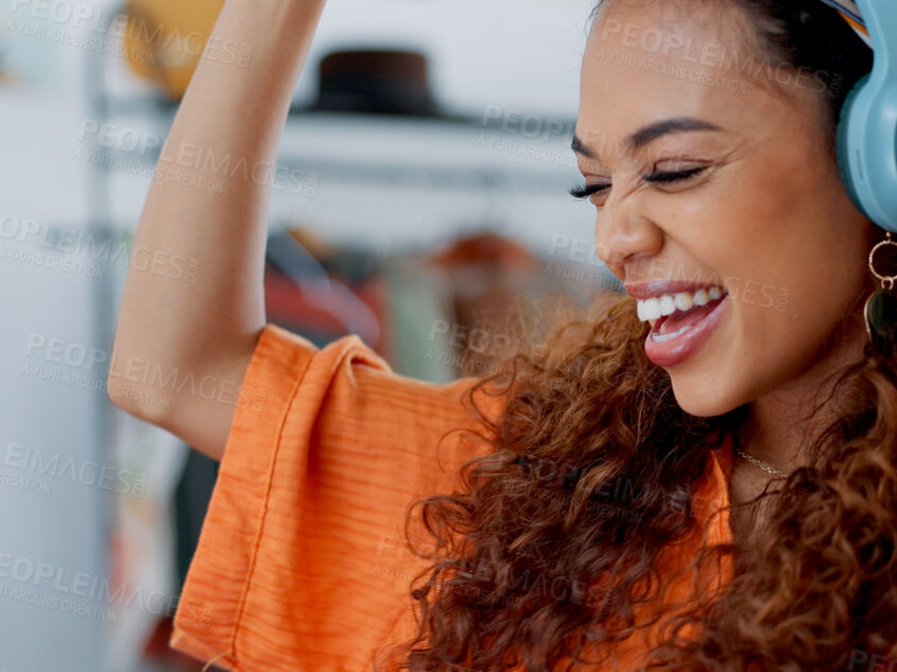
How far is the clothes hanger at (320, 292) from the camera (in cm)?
251.2
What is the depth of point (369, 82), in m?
2.672
